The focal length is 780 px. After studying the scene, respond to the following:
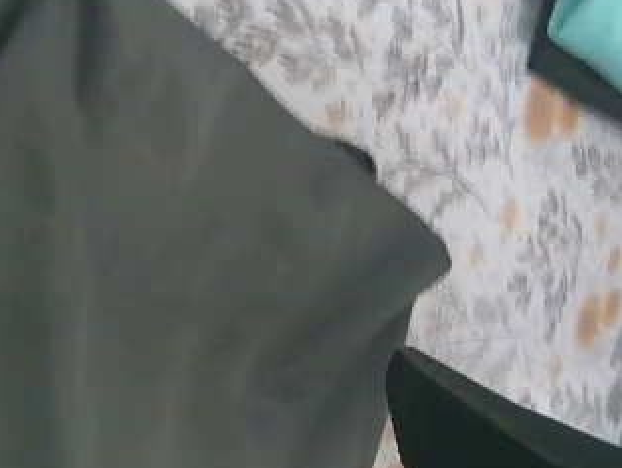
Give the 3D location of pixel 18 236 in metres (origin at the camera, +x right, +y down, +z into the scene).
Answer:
(-0.087, 0.001, 0.223)

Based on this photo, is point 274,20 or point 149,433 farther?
point 274,20

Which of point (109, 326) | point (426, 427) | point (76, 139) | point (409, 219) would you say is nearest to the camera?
point (426, 427)

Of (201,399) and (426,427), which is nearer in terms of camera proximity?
(426,427)

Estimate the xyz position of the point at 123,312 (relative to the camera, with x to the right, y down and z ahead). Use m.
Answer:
(-0.063, 0.027, 0.258)

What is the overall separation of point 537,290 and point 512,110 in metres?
0.125

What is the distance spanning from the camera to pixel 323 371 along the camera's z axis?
12.69 inches

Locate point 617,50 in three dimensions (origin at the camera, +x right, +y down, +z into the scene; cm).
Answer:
(17.0, -10.3, 48.1)

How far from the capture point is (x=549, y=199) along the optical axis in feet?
1.743

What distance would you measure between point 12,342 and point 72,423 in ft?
0.110

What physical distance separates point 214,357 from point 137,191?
74 millimetres

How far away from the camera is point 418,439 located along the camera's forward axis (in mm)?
133

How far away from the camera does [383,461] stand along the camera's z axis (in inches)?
16.76

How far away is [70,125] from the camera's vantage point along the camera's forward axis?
0.742ft

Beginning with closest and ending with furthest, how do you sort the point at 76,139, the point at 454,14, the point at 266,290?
the point at 76,139
the point at 266,290
the point at 454,14

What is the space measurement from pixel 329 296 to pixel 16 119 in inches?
6.03

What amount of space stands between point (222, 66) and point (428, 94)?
170mm

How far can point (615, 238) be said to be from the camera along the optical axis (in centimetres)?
61.9

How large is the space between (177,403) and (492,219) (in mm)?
262

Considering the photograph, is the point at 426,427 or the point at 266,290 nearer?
the point at 426,427

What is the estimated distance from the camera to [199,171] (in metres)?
0.273

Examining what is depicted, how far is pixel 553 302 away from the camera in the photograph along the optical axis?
1.824 ft

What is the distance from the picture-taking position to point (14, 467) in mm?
225
